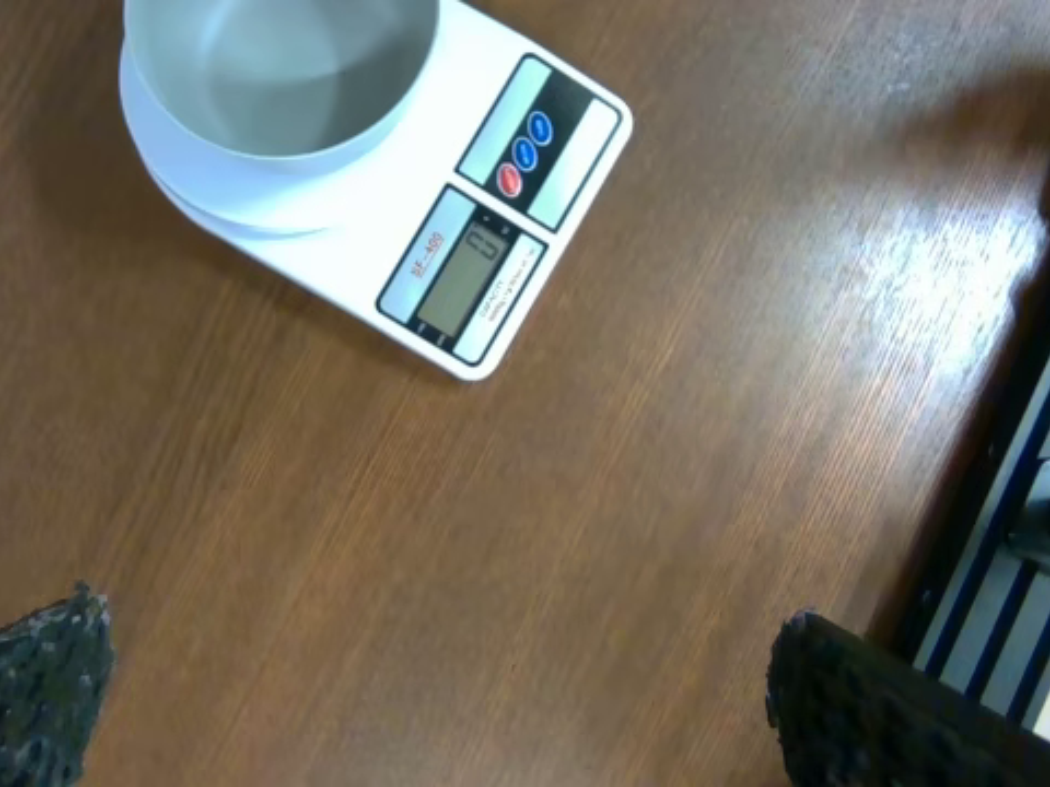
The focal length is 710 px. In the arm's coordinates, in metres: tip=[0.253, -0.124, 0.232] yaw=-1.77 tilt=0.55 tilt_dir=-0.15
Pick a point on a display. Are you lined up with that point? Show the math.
Display: at (473, 263)
Spot straight below the gripper: (464, 511)
Offset right in the picture ≈ 0.003 m
Offset up in the picture ≈ 0.115 m
Picture right, in the arm's axes = (cos(yaw), sin(yaw)) = (cos(-1.77), sin(-1.77)) = (-0.198, -0.980)
Picture up, in the arm's axes = (-sin(yaw), cos(yaw)) = (0.980, -0.198)
Move = offset right × picture right + offset up × picture up = 0.003 × (-0.198, -0.980) + 0.115 × (0.980, -0.198) = (0.112, -0.026) m
New position = tip + move = (0.253, -0.124) + (0.112, -0.026) = (0.365, -0.150) m
Distance to move = √(0.112² + (-0.026)²) = 0.115 m
Lined up (within 0.02 m)? 0.115 ≥ 0.02, so no
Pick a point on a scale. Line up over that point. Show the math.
Scale: at (418, 237)
Spot straight below the gripper: (464, 511)
Offset right in the picture ≈ -0.021 m
Offset up in the picture ≈ 0.126 m
Picture right, in the arm's axes = (cos(yaw), sin(yaw)) = (cos(-1.77), sin(-1.77)) = (-0.198, -0.980)
Picture up, in the arm's axes = (-sin(yaw), cos(yaw)) = (0.980, -0.198)
Move = offset right × picture right + offset up × picture up = -0.021 × (-0.198, -0.980) + 0.126 × (0.980, -0.198) = (0.128, -0.004) m
New position = tip + move = (0.253, -0.124) + (0.128, -0.004) = (0.381, -0.128) m
Distance to move = √(0.128² + (-0.004)²) = 0.128 m
Lined up already (within 0.02 m)? 0.128 ≥ 0.02, so no
